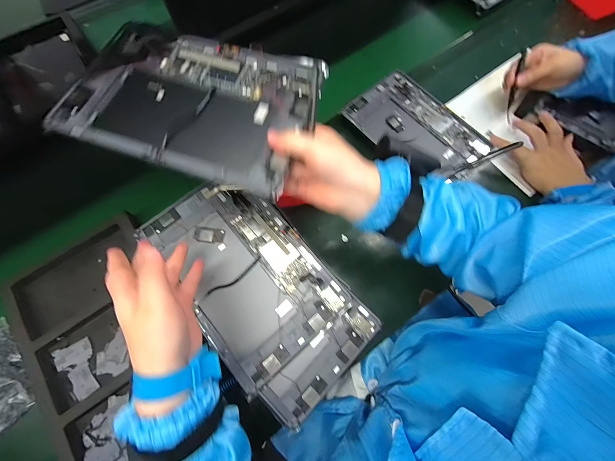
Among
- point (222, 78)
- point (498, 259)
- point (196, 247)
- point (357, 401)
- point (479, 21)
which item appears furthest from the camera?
point (479, 21)

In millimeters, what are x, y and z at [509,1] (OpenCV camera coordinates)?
(473, -536, 619)

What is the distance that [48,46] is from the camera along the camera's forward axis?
60.2 cm

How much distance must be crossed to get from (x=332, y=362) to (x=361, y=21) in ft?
2.65

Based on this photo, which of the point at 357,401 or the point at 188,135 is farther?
the point at 357,401

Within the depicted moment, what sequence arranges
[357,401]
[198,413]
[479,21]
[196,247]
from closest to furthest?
[198,413], [196,247], [357,401], [479,21]

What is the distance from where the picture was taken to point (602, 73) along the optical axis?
0.46 metres

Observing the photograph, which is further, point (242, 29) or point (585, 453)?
point (242, 29)

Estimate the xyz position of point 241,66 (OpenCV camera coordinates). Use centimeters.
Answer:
(-7.6, -18.8, 30.3)

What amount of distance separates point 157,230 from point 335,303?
0.840ft

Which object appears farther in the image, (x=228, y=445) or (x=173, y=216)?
(x=173, y=216)

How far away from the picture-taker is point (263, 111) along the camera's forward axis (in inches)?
11.29

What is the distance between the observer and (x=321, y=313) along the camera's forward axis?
0.34 metres

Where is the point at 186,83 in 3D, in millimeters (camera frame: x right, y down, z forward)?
(-135, -164, 296)

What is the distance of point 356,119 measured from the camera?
515 mm

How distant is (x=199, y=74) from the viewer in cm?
29.9

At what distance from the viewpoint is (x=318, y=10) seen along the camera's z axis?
2.177 ft

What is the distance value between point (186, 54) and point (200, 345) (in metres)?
0.32

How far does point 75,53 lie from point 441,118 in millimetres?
825

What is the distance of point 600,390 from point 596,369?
0.01m

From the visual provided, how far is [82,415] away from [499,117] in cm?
86.9

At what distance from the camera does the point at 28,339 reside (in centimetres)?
39.8

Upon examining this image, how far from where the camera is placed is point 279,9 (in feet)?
2.06
